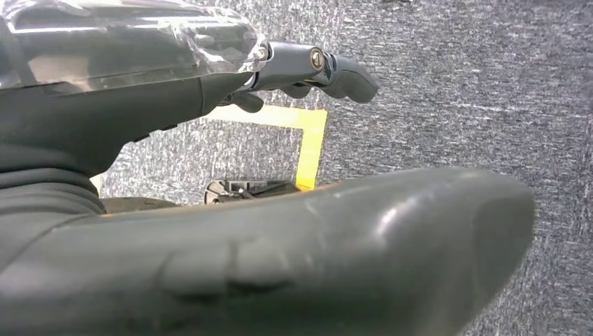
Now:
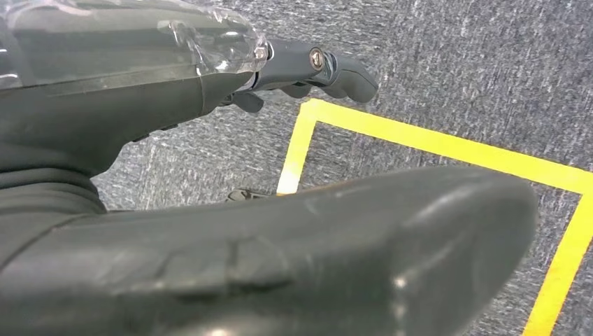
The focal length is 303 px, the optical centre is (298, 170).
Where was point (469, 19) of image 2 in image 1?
out of view
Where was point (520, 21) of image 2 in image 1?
out of view
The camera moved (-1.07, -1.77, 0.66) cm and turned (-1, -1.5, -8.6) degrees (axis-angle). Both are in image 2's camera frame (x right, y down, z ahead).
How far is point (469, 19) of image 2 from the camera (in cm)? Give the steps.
Match in image 1: out of view, so can't triangulate
Depth by eye ≈ 48.7 cm
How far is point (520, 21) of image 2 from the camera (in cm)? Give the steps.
Match in image 1: out of view, so can't triangulate
Depth by eye ≈ 48.5 cm
